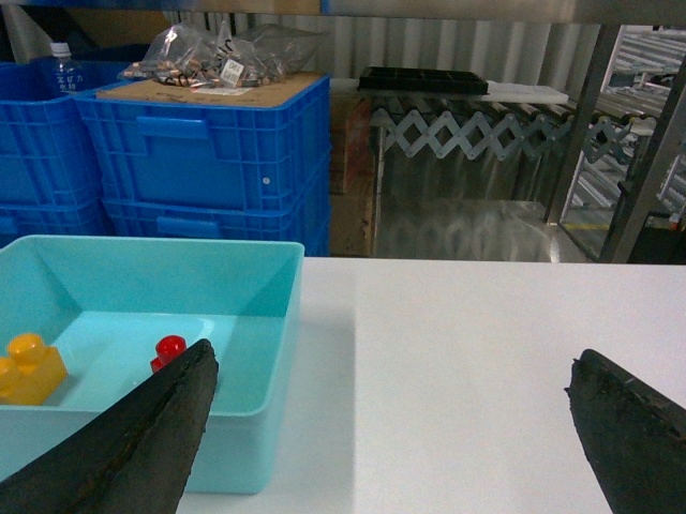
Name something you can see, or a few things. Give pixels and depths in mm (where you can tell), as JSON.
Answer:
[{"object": "red block", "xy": [170, 349]}, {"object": "shelf", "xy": [586, 118], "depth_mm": 1218}, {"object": "blue box", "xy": [257, 427], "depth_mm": 291}]

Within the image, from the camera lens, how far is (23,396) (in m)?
0.37

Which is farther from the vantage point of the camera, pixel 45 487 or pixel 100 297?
pixel 100 297

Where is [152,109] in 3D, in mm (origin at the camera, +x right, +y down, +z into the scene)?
(-281, -227, 617)

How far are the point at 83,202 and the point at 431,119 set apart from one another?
115.1cm

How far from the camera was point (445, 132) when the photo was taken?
4.978ft

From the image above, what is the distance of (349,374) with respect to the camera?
0.45 meters

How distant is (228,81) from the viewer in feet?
2.59

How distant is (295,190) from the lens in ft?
2.34

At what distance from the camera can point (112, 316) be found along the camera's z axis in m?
0.51

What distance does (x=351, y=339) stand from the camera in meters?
0.50

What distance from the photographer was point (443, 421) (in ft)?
1.34

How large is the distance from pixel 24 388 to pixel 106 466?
40.2cm

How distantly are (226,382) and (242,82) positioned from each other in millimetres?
594

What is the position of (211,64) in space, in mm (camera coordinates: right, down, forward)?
(-253, -376, 795)

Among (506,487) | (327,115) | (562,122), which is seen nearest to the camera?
(506,487)

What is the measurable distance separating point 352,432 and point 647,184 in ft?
3.06

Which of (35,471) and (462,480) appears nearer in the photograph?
(35,471)
